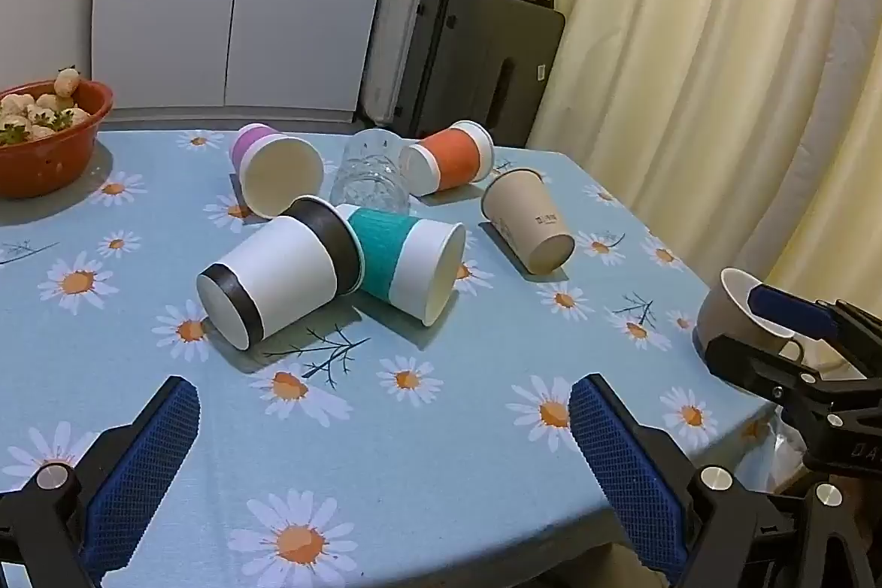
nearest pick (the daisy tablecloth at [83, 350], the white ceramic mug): The daisy tablecloth.
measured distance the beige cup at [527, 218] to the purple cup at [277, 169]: 223 mm.
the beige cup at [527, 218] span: 105 mm.
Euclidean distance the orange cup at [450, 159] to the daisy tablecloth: 378 mm.
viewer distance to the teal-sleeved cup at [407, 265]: 300 mm.
